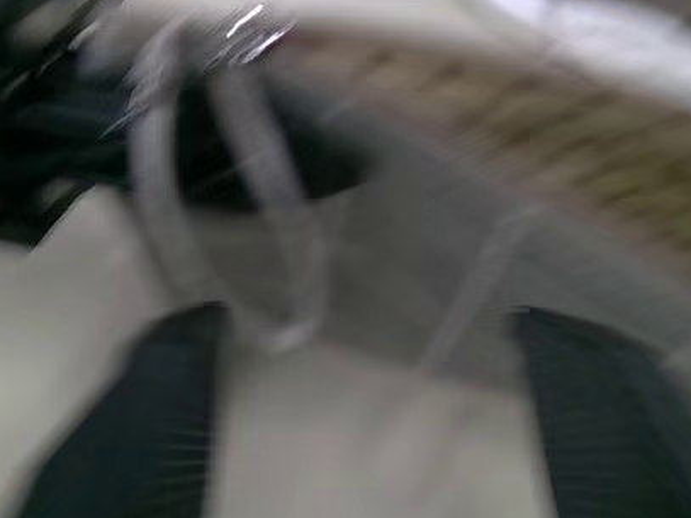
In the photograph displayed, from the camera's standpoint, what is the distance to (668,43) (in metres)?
0.356

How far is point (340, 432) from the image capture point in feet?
0.667

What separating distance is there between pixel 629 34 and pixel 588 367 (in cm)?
33.9

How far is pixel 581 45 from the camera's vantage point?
0.384 m

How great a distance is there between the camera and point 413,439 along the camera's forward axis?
0.206 m

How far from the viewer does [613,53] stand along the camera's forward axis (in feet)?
1.234

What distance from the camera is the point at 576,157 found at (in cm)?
15.0

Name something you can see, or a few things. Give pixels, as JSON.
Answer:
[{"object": "pouch", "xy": [533, 230]}]

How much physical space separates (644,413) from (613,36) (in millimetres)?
351

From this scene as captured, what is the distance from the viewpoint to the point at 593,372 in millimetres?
79

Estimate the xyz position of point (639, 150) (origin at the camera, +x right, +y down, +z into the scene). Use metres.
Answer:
(0.064, -0.024, 0.151)

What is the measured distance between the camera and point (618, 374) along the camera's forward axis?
7.6 centimetres

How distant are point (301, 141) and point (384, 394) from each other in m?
0.110

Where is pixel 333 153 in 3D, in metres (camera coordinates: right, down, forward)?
(-0.002, -0.021, 0.133)
